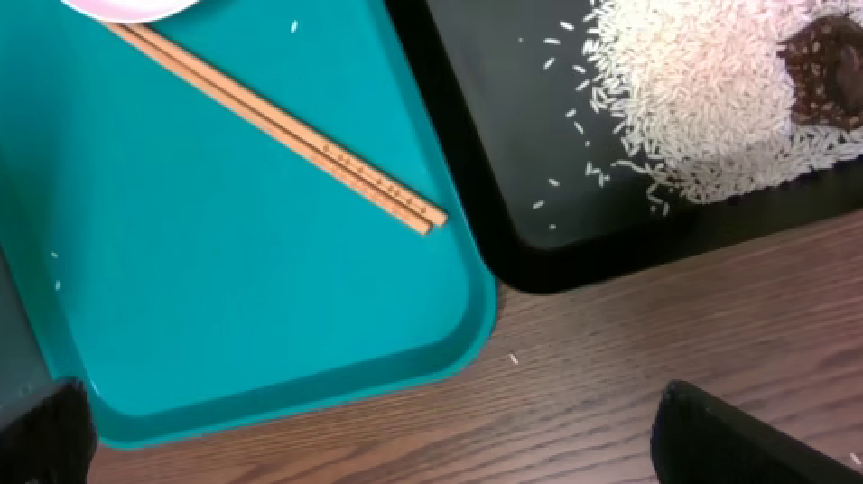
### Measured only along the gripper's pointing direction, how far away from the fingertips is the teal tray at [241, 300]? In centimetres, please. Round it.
Roughly 22 centimetres.

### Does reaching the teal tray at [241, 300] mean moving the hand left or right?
Left, no doubt.

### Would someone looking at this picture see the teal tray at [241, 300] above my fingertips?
Yes.

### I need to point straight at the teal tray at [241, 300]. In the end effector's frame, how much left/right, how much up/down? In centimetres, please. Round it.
Move the gripper 8 centimetres to the left and 13 centimetres down.

